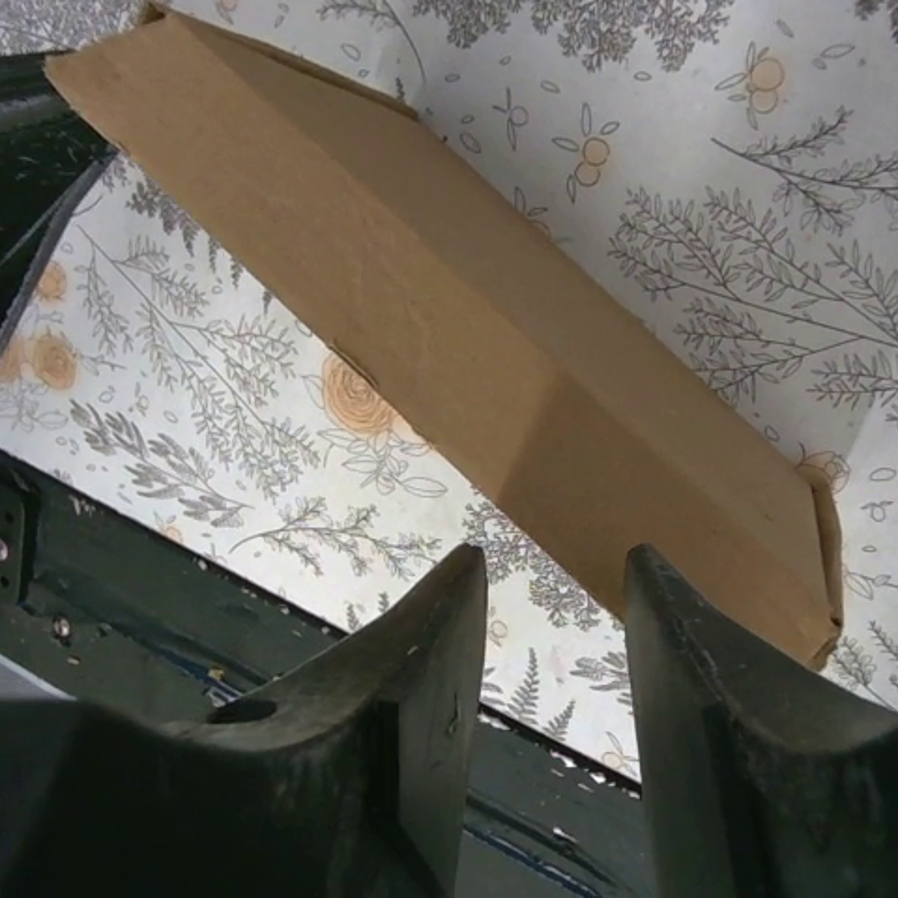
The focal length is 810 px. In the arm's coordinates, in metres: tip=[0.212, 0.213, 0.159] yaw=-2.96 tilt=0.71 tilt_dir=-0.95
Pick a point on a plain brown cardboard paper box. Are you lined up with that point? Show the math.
Plain brown cardboard paper box: at (530, 378)
Spot straight below the gripper: (582, 529)
Offset right in the picture ≈ -0.014 m
Offset up in the picture ≈ 0.029 m
Picture right, in the arm's axes = (cos(yaw), sin(yaw)) = (cos(-2.96), sin(-2.96)) = (-0.984, -0.181)
Picture up, in the arm's axes = (-sin(yaw), cos(yaw)) = (0.181, -0.984)
Move = offset right * picture right + offset up * picture up = -0.014 * (-0.984, -0.181) + 0.029 * (0.181, -0.984) = (0.019, -0.026) m
Goal = tip + move = (0.212, 0.213) + (0.019, -0.026) = (0.231, 0.187) m
Length of the move = sqrt(0.019^2 + (-0.026)^2) = 0.032 m
Lined up (within 0.02 m)? 0.032 >= 0.02, so no
